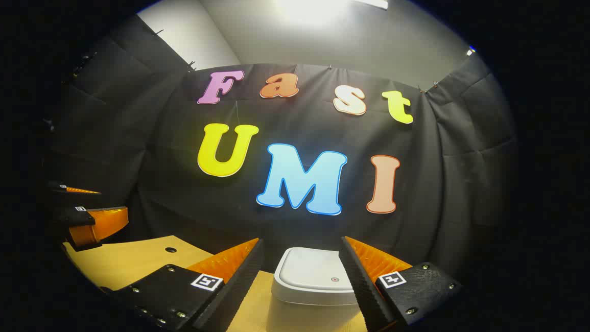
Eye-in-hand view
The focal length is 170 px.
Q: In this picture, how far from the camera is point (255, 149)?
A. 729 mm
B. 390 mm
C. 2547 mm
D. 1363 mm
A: A
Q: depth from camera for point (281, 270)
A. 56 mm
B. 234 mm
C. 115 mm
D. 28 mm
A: B
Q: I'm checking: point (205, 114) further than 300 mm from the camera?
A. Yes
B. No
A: A
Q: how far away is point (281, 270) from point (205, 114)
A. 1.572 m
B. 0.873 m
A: B
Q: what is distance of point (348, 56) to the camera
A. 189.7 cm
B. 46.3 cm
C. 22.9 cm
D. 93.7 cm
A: D
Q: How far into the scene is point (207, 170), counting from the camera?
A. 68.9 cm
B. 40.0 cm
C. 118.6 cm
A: A
